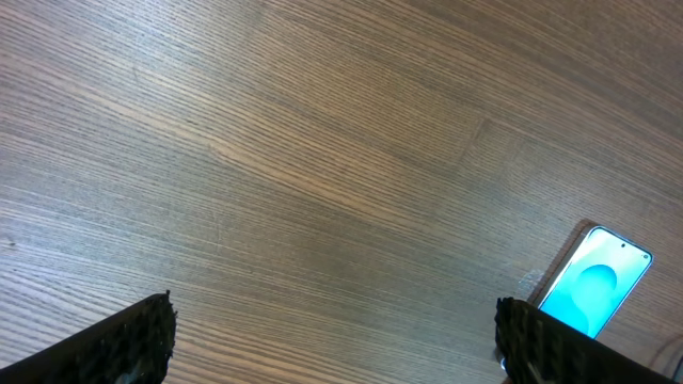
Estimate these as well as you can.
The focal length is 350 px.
**Question:** Please tell me the depth of the phone @ (605,265) as seen from the camera. Give it in mm.
**Answer:** 284

**Question:** How far should you strafe to line up with the phone @ (605,265), in mm? Count right as positive.
**Answer:** 219

